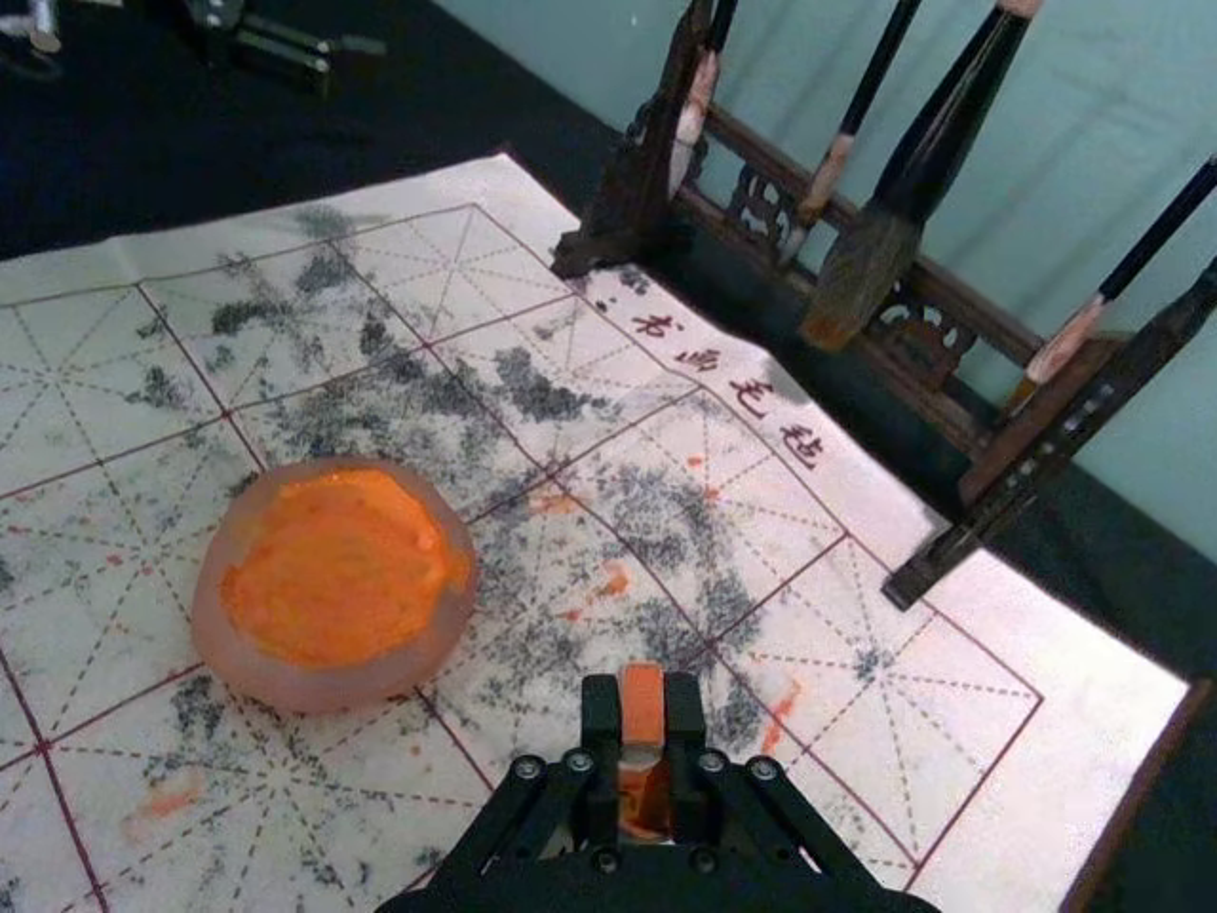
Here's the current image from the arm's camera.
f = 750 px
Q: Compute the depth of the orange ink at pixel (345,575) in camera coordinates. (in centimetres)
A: The orange ink at pixel (345,575) sits about 26.3 cm away.
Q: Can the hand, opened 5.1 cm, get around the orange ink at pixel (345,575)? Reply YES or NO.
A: NO.
